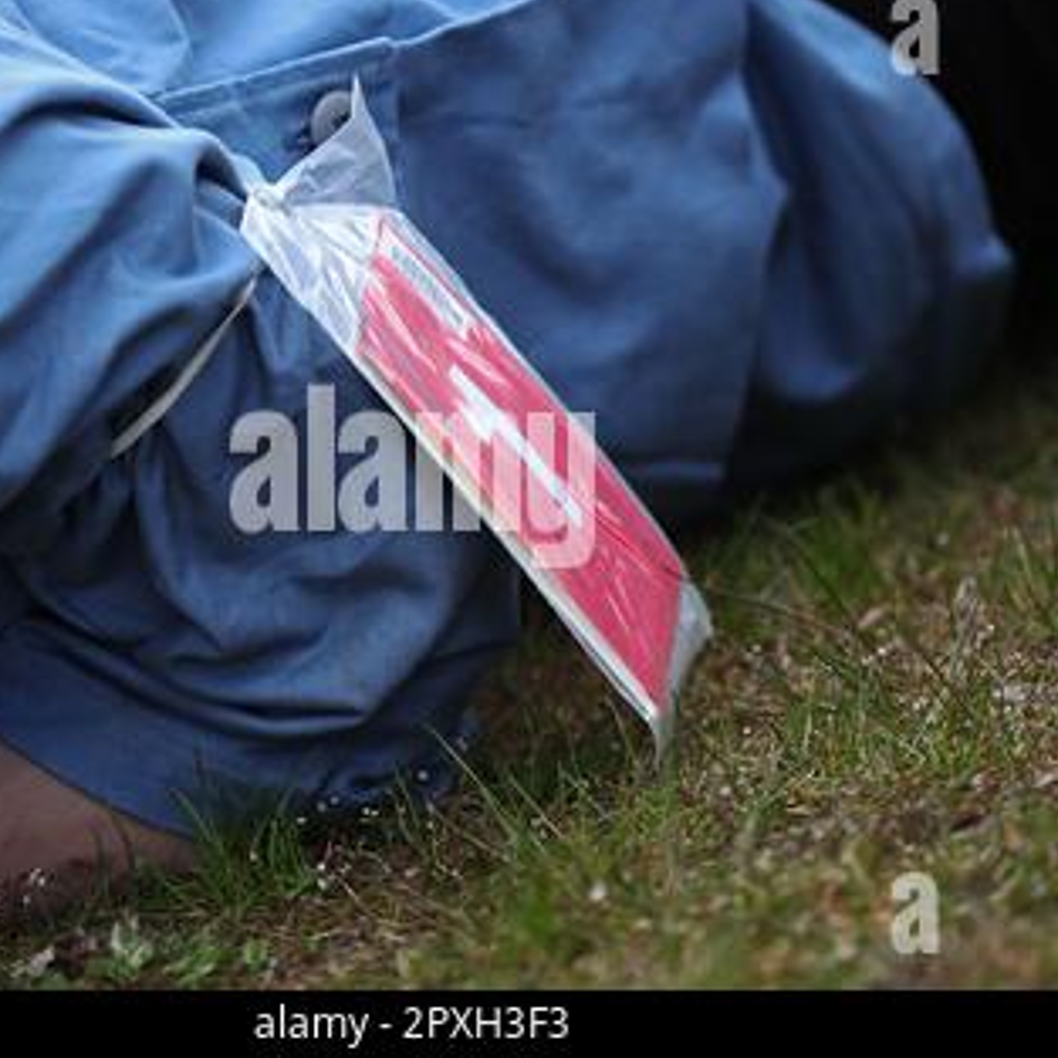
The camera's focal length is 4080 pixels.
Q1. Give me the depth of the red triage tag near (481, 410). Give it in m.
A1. Depth: 1.27 metres.

